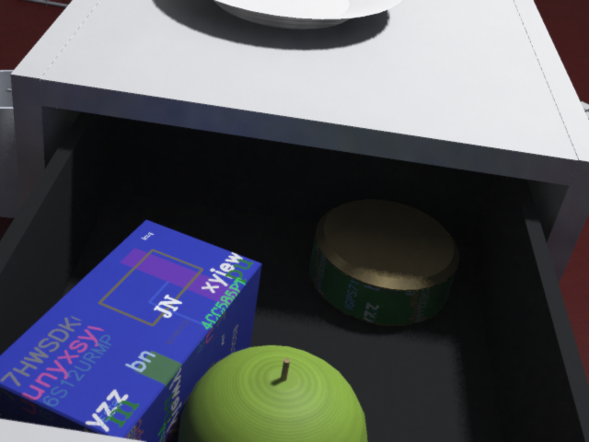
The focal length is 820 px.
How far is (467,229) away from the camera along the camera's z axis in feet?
1.761

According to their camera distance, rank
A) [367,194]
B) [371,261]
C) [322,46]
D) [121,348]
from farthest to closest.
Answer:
1. [367,194]
2. [322,46]
3. [371,261]
4. [121,348]

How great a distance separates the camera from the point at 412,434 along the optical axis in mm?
407

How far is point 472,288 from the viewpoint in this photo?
1.668ft

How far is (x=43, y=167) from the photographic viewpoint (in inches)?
17.44

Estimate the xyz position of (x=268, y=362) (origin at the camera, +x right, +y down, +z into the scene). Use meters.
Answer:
(-0.011, 0.057, 0.333)

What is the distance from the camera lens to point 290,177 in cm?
52.4

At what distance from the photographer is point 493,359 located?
45.0 centimetres

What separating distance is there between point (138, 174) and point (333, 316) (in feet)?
0.533

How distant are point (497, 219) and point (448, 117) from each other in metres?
0.083

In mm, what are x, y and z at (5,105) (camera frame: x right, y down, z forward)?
(-260, -104, 731)

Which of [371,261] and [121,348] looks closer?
[121,348]

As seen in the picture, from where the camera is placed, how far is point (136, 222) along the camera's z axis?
0.517 m

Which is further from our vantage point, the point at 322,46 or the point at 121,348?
the point at 322,46

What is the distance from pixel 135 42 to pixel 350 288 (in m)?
0.184

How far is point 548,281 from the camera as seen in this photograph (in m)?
0.391

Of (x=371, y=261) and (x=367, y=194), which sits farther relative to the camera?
(x=367, y=194)

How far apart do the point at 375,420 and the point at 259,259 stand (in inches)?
5.31

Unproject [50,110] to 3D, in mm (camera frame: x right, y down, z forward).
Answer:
(-132, -60, 437)

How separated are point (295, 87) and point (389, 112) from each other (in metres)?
0.053

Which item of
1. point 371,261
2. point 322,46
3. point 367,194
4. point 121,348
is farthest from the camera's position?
point 367,194

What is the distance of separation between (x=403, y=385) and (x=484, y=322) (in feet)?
0.250

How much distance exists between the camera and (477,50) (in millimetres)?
518
